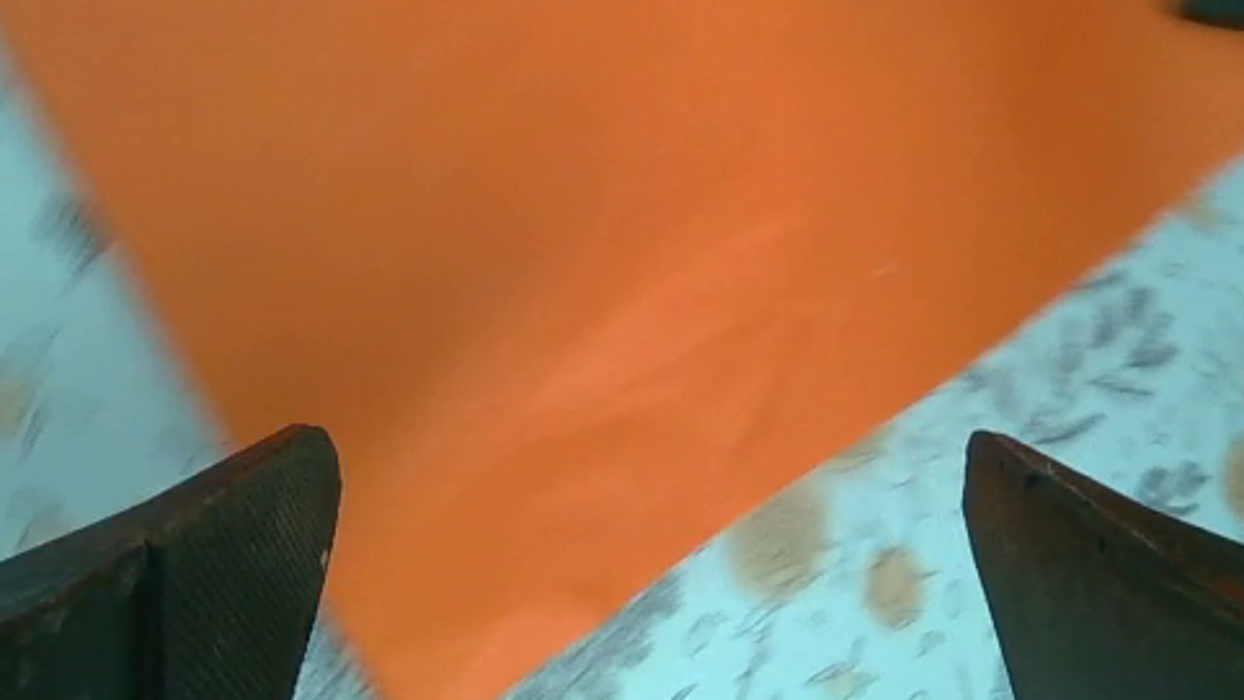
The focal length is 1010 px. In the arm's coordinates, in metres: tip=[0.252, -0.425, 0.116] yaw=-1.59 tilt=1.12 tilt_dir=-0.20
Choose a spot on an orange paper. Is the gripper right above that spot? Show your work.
Orange paper: at (576, 102)
Going straight down, the gripper lands at: (508, 484)
Error right in the picture ≈ 0.013 m
Error up in the picture ≈ 0.095 m
Picture right, in the arm's axes = (cos(yaw), sin(yaw)) = (cos(-1.59), sin(-1.59)) = (-0.019, -1.000)
Picture up, in the arm's axes = (-sin(yaw), cos(yaw)) = (1.000, -0.019)
Move = error right × picture right + error up × picture up = 0.013 × (-0.019, -1.000) + 0.095 × (1.000, -0.019) = (0.095, -0.015) m
Goal = tip + move = (0.252, -0.425) + (0.095, -0.015) = (0.347, -0.440) m
Length of the move = √(0.095² + (-0.015)²) = 0.096 m
Lined up (within 0.02 m)? 0.096 ≥ 0.02, so no
